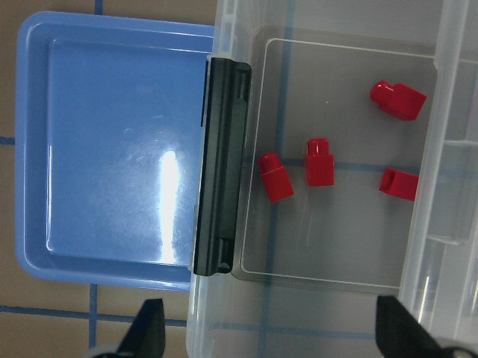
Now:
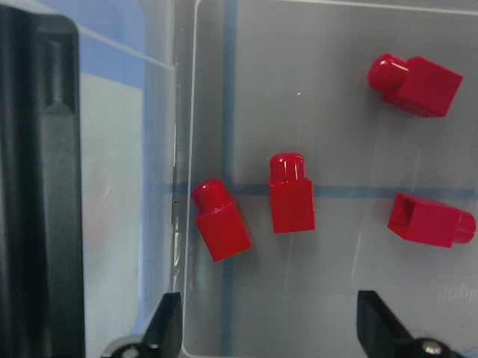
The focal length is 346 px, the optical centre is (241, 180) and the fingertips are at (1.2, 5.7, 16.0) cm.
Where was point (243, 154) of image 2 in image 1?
[288, 139]
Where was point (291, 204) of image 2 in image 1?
[320, 169]
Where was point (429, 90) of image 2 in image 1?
[405, 104]
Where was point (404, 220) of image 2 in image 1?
[388, 184]
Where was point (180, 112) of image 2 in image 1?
[252, 110]
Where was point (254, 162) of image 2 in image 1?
[295, 144]
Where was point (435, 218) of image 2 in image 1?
[407, 182]
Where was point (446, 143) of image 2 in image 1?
[416, 137]
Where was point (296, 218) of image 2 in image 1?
[323, 178]
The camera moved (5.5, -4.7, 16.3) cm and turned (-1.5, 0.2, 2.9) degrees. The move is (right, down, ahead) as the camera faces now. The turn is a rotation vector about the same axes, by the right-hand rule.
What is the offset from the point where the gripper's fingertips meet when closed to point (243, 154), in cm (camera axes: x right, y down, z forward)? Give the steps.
Same point in image 1: (288, 139)
Lens distortion: small
Without the rotation = (288, 139) rotated by (1.5, -0.2, -2.9) degrees = (285, 128)
Shift in x = 285 - 243 = 42 px
Pixels from centre = 285 - 241 = 44 px
Depth = (focal length · move right - pixels from centre · move ahead) / shift = (346 · 5.5 - 44 · 16.3) / 42 = (1903 - 717.2) / 42 = 1185.8 / 42 = 28.2 cm
Right of the camera = (x - centre x) · depth / focal length = (243 - 241) · 28.2 / 346 = 0.2 cm
Down from the camera = (y - centre y) · depth / focal length = (154 - 180) · 28.2 / 346 = -2.1 cm
Offset = (right, down, depth) - fingertips = (0.2, -2.1, 28.2) - (1.2, 5.7, 16.0) = (-1.0, -7.8, 12.2) cm
Would closing now pinch that exact spot? no
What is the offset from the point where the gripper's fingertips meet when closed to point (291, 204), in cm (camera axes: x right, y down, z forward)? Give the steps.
Same point in image 1: (320, 169)
Lens distortion: small
Without the rotation = (320, 169) rotated by (1.5, -0.2, -2.9) degrees = (318, 156)
Shift in y = 156 - 204 = -48 px
Pixels from centre = 156 - 180 = -24 px
Depth = (focal length · move down - pixels from centre · move ahead) / shift = (346 · (-4.7) - (-24) · 16.3) / (-48) = (-1626.2 - (-391.2)) / (-48) = -1235 / (-48) = 25.7 cm
Right of the camera = (x - centre x) · depth / focal length = (291 - 241) · 25.7 / 346 = 3.7 cm
Down from the camera = (y - centre y) · depth / focal length = (204 - 180) · 25.7 / 346 = 1.8 cm
Offset = (right, down, depth) - fingertips = (3.7, 1.8, 25.7) - (1.2, 5.7, 16.0) = (2.5, -3.9, 9.7) cm
Would closing now pinch that exact spot? no
